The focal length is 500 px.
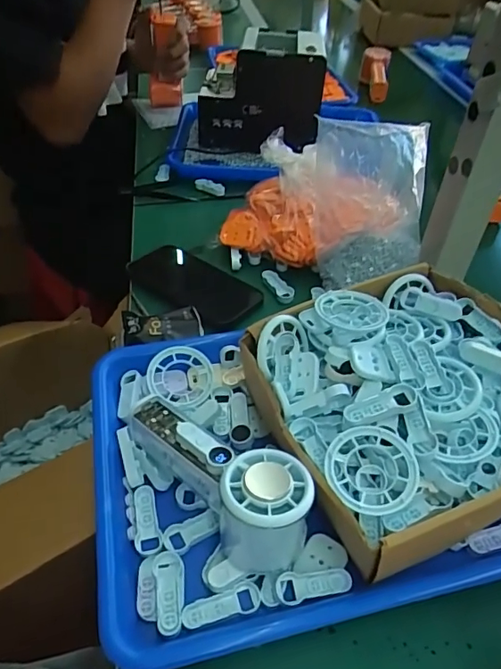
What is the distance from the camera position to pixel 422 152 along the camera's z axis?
0.482 meters

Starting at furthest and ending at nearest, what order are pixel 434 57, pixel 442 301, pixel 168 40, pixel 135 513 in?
pixel 434 57, pixel 168 40, pixel 442 301, pixel 135 513

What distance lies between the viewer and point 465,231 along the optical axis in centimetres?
46.2

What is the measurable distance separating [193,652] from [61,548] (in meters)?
0.290

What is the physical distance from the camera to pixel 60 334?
0.793 m

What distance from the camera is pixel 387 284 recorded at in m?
0.430

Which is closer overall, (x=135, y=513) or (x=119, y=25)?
(x=135, y=513)

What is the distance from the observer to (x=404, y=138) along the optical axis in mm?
465

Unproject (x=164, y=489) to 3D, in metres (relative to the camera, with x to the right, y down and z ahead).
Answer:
(-0.064, 0.115, 0.375)

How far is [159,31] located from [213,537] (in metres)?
0.768

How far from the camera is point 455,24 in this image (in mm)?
1138

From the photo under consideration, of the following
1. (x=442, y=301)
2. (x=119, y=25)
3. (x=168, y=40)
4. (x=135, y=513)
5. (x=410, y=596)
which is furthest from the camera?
(x=168, y=40)

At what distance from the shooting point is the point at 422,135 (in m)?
0.476

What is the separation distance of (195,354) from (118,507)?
0.474 ft

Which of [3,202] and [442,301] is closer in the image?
[442,301]

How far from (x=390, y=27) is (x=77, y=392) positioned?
1021 millimetres

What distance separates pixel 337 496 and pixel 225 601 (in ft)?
0.336

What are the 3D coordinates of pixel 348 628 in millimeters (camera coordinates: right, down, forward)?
(62, 187, 320)

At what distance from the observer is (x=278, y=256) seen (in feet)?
1.832

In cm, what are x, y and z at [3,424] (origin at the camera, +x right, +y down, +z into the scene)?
(-41.4, 15.0, 84.3)

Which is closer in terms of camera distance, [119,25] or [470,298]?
[470,298]

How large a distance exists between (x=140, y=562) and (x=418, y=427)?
208mm

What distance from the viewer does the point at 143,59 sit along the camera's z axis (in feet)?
2.924
